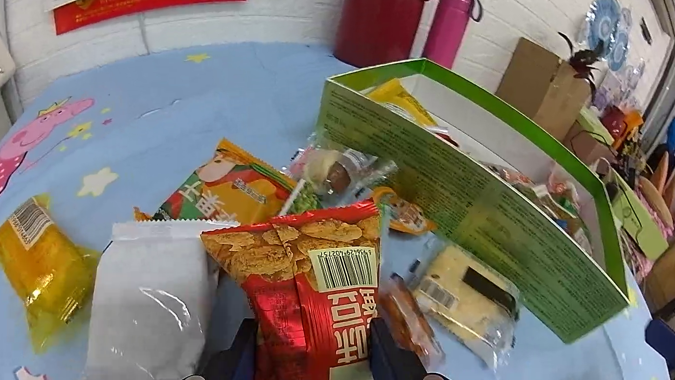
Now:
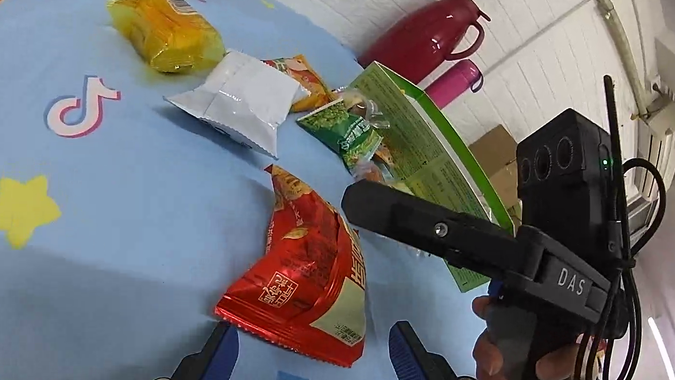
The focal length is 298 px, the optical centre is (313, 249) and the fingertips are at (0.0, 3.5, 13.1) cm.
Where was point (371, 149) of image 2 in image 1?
[382, 227]
